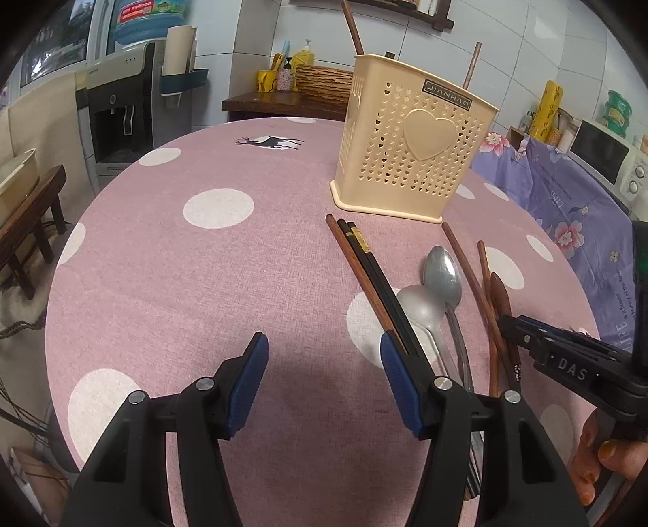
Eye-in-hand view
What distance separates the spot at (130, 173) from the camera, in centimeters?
about 24.4 centimetres
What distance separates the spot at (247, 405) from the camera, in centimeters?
about 7.7 centimetres
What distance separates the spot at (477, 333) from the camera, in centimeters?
about 16.9 centimetres
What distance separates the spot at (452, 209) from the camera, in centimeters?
about 31.3 centimetres
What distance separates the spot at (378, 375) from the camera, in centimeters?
about 13.5 centimetres
